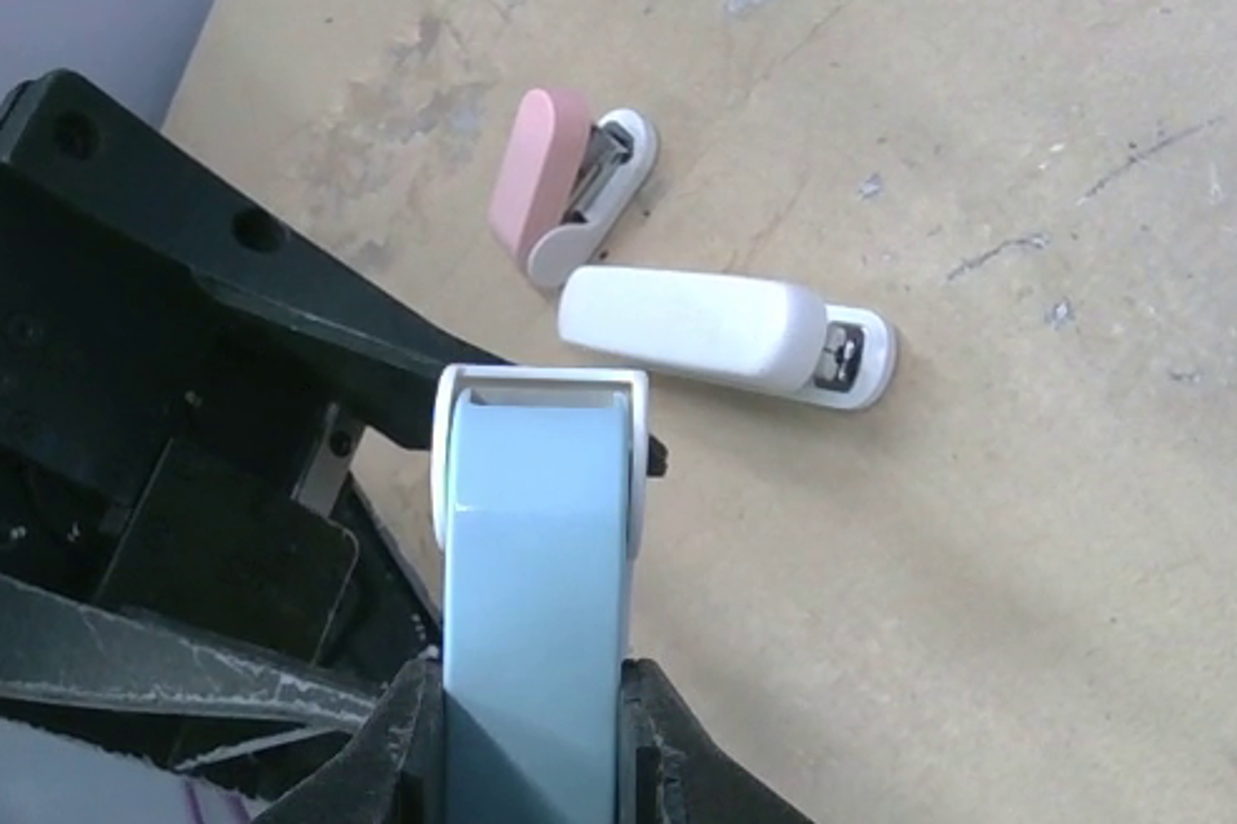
### the pink stapler how wide
(a) 15 mm (b) 44 mm (c) 9 mm (d) 26 mm
(b)

### please estimate depth for the pink stapler
(a) 664 mm (b) 376 mm (c) 1170 mm (d) 214 mm
(b)

